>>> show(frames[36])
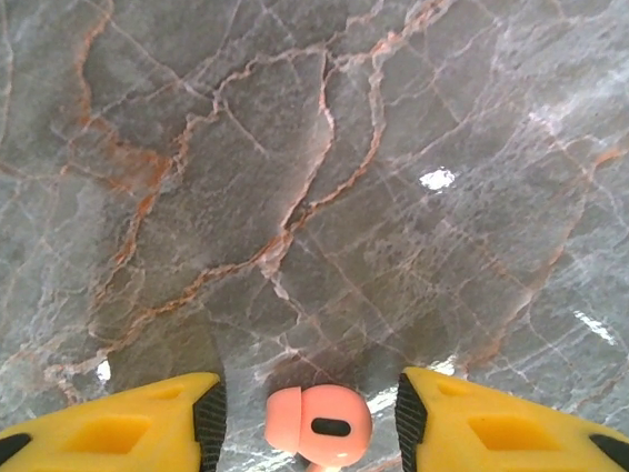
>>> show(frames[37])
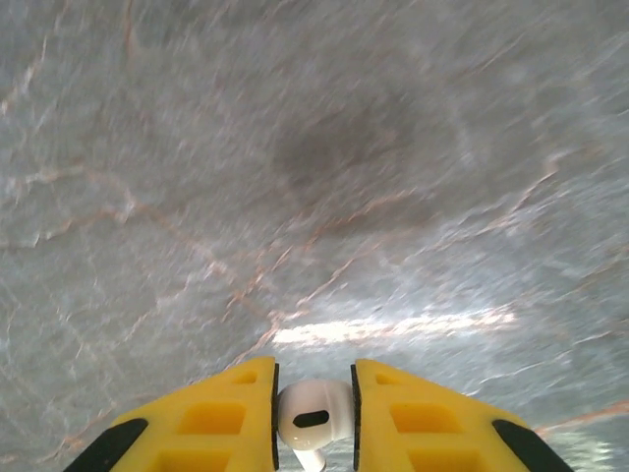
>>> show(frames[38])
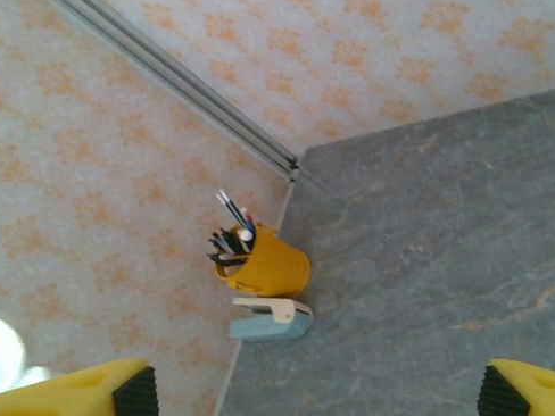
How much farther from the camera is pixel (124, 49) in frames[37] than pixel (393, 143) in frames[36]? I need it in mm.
45 millimetres
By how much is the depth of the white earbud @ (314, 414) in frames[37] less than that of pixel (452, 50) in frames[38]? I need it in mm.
456 millimetres
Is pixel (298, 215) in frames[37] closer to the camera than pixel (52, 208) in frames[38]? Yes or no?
Yes
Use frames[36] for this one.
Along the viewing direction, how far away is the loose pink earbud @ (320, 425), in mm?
85 millimetres
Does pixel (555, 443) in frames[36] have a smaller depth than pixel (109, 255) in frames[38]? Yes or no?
Yes
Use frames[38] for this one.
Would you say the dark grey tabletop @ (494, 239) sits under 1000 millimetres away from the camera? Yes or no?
Yes
